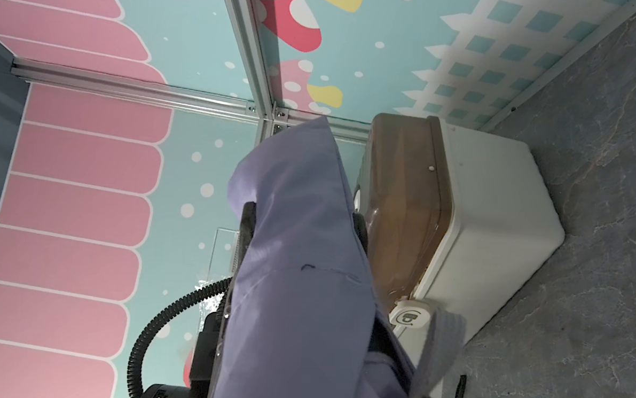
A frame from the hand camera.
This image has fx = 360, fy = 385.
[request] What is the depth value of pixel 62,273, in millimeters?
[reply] Approximately 736 millimeters.
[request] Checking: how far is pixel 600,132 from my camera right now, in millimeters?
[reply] Approximately 375 millimeters.
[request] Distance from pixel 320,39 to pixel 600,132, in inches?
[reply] Approximately 15.3 inches.
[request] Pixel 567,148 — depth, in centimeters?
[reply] Approximately 42.0 centimeters.
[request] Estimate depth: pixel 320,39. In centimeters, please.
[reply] Approximately 57.4 centimeters.
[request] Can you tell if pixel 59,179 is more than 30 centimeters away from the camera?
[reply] Yep.
